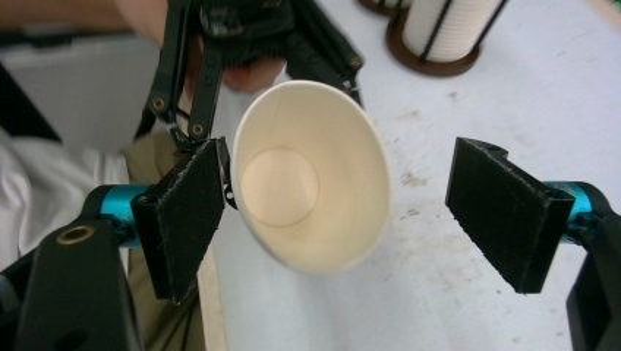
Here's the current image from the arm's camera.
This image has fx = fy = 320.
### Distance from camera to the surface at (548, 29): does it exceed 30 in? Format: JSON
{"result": false}

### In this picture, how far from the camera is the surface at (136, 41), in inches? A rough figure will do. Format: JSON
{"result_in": 49}

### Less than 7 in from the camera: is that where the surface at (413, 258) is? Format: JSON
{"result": false}

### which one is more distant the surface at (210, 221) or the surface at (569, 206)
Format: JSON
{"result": "surface at (210, 221)"}

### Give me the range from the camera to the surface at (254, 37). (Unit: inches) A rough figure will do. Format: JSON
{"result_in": 7}

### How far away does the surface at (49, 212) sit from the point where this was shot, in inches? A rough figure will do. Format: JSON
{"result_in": 11}

